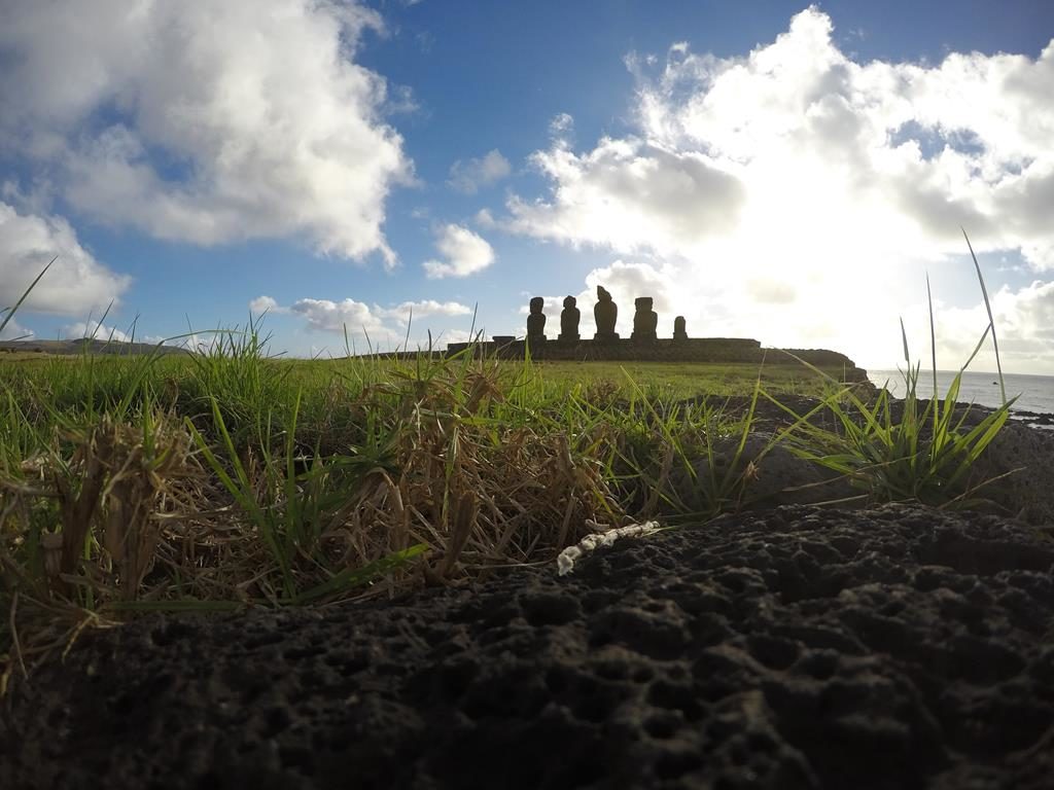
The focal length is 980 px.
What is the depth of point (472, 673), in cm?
33.2
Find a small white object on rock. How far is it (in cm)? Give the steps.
Location: (600, 540)
Opposite edges: (557, 562), (657, 522)
Size in the image = √((657 - 557)² + (562 - 522)²) = 108 px
Actual size ≈ 5.0 cm
Distance from the camera = focal length · actual size / size in the image = 980 · 5.0 / 108 = 45.4 cm
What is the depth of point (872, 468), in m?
0.595
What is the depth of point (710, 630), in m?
0.346
